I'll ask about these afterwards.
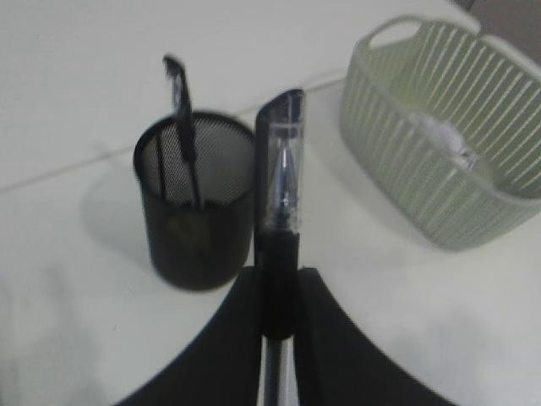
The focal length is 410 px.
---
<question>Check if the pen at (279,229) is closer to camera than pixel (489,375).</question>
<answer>yes</answer>
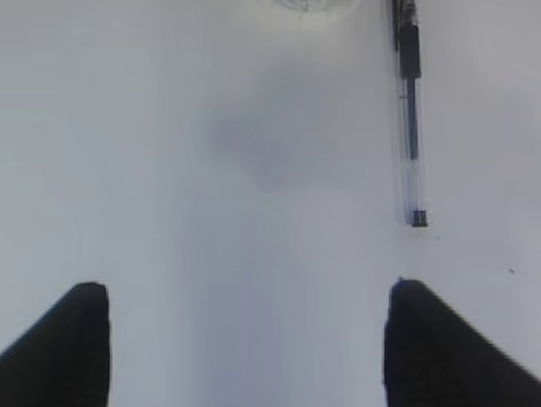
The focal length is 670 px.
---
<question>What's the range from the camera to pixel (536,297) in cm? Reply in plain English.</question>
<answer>Around 39.0 cm.</answer>
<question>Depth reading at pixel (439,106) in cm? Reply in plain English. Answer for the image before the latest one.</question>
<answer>Roughly 46.5 cm from the viewpoint.</answer>
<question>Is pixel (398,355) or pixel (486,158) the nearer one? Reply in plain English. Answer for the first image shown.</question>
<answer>It's pixel (398,355).</answer>
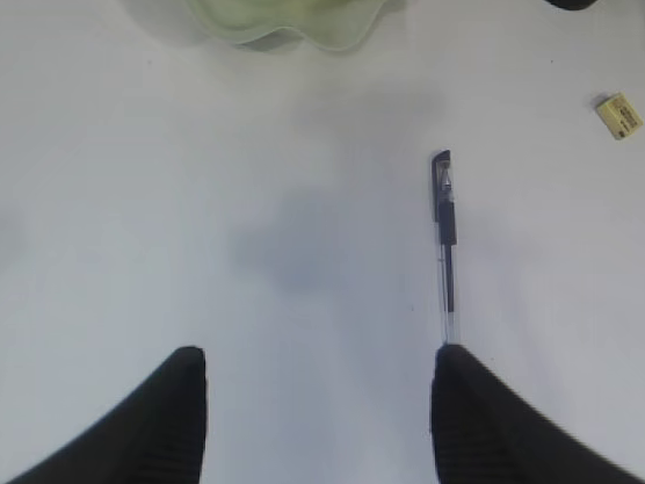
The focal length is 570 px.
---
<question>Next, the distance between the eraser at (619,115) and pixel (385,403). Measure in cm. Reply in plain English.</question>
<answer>Close to 29.5 cm.</answer>
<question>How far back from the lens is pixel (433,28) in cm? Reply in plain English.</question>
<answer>It's roughly 43.7 cm from the lens.</answer>
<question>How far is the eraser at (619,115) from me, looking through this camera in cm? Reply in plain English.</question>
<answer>I'd say 45.7 cm.</answer>
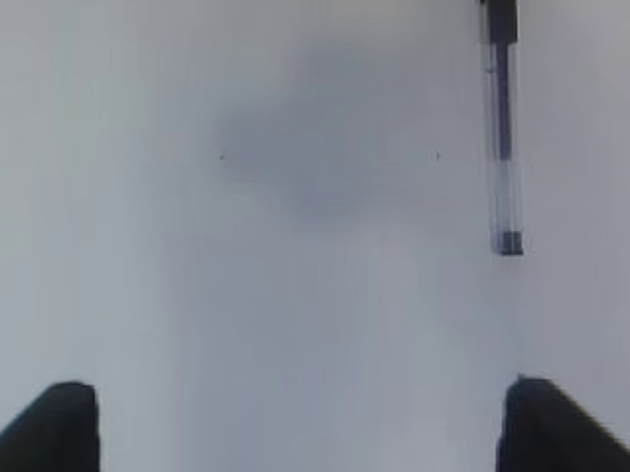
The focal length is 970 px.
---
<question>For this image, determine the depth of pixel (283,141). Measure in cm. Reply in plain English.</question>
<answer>Roughly 35.7 cm.</answer>
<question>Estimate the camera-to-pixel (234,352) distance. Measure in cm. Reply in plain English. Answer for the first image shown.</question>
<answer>Depth: 7.7 cm.</answer>
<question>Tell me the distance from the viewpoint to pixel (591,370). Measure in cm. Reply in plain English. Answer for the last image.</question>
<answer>About 38.0 cm from the camera.</answer>
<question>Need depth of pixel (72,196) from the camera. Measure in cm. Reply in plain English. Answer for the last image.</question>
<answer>33.6 cm, roughly.</answer>
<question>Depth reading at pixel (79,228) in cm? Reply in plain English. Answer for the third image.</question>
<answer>Maybe 32.8 cm.</answer>
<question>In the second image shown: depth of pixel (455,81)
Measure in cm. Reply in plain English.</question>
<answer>39.1 cm or so.</answer>
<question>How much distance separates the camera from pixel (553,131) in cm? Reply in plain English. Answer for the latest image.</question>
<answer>The camera is 38.5 cm from pixel (553,131).</answer>
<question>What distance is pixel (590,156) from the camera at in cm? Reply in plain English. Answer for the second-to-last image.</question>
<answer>Maybe 45.5 cm.</answer>
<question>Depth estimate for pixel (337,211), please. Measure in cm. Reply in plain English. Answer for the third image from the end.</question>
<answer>The camera is 36.7 cm from pixel (337,211).</answer>
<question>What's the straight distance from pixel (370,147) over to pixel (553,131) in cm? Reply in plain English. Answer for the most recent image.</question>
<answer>roughly 7.6 cm</answer>
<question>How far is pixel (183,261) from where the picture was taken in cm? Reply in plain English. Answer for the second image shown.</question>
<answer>It's 34.5 cm away.</answer>
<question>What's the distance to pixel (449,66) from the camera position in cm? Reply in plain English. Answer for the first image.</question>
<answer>It's about 44.3 cm away.</answer>
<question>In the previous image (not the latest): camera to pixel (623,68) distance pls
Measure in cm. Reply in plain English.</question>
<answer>48.7 cm.</answer>
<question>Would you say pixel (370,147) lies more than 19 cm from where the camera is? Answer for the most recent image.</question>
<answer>yes</answer>
